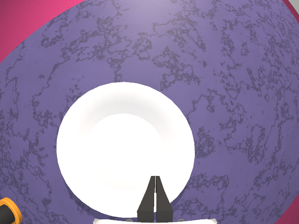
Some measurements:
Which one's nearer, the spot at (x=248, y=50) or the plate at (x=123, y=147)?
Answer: the plate at (x=123, y=147)
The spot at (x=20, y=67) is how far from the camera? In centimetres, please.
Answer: 26.8cm
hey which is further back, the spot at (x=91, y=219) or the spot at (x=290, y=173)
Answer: the spot at (x=290, y=173)
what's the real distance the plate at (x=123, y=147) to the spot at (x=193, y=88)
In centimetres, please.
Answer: 18.4cm
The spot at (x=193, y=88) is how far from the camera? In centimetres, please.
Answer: 29.3cm
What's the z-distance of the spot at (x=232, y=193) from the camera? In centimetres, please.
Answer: 27.9cm
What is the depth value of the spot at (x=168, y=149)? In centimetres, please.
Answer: 27.1cm
